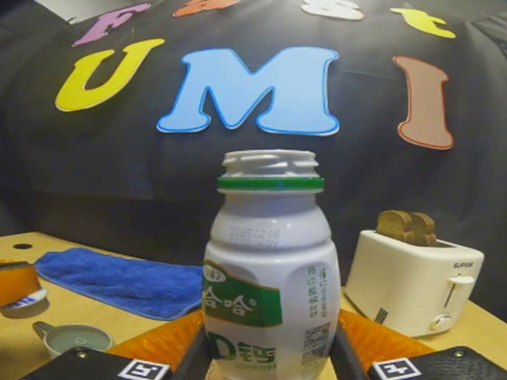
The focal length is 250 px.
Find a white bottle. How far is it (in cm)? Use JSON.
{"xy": [272, 280], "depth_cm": 8.7}
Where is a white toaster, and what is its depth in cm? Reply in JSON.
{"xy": [408, 286], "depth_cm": 26.1}
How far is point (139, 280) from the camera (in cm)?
38.3
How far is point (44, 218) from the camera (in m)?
0.574
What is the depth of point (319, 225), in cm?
9.6
